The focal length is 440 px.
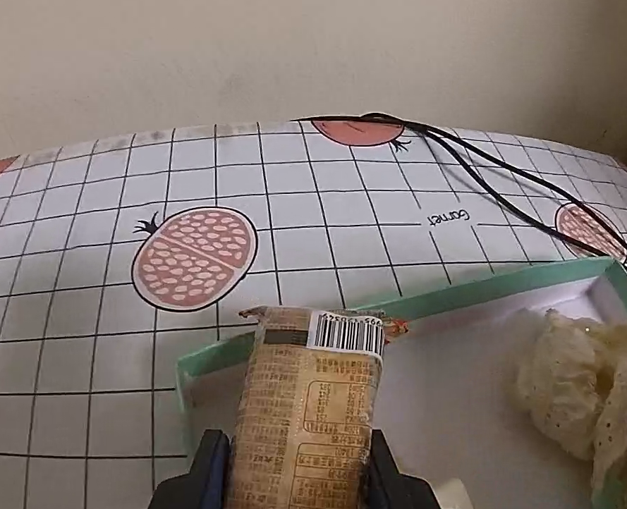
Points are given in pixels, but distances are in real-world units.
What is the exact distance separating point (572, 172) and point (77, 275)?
0.356 metres

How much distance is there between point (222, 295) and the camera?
0.198 metres

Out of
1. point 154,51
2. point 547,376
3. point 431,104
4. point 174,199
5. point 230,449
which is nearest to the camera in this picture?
point 230,449

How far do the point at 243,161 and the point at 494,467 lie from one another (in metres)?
0.219

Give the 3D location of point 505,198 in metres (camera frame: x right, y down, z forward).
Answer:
(0.127, -0.041, 0.267)

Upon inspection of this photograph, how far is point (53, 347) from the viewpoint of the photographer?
173 millimetres

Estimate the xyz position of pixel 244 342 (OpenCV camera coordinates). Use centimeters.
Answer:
(-2.5, 3.1, 15.1)

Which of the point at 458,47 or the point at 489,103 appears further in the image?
the point at 489,103

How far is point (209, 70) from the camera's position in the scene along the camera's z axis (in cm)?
30.4

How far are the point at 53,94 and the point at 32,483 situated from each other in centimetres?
28.2

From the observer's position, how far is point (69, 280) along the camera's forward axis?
0.652 ft

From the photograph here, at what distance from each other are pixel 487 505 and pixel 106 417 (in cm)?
15.9

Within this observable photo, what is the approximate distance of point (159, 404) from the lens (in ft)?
0.526

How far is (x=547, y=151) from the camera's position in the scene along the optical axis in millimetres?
317

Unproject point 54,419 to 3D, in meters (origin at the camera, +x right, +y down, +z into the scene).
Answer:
(-0.110, 0.066, 0.150)

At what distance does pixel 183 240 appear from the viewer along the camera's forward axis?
22.0cm

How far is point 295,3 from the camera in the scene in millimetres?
280

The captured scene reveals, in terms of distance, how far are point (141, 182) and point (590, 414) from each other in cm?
26.5

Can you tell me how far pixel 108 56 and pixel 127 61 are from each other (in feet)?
0.050

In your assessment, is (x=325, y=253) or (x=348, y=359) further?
(x=325, y=253)

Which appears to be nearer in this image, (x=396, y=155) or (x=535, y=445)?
(x=535, y=445)

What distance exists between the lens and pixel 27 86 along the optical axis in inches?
10.58

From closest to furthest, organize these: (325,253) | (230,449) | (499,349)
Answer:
(230,449)
(499,349)
(325,253)
